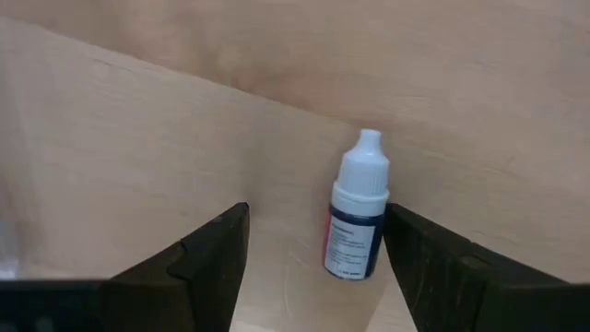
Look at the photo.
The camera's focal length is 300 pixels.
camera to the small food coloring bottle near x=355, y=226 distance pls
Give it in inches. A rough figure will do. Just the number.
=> 4
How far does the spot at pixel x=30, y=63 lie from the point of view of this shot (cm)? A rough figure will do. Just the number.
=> 9
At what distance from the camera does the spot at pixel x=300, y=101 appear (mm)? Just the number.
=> 93
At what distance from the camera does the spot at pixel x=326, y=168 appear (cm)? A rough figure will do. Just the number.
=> 10
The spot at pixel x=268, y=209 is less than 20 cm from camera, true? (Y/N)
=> Y.
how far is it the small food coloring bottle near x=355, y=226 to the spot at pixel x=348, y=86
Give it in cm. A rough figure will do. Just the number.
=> 4
